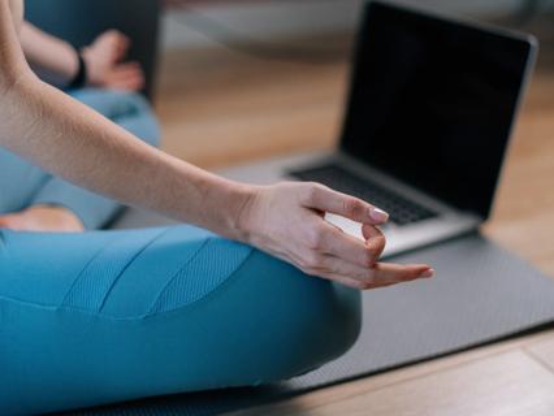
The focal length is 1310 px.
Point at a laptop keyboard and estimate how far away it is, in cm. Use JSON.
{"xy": [366, 193], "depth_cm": 210.4}
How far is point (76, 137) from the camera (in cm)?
148.2
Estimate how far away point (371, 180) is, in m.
2.159
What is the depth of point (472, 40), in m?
2.034
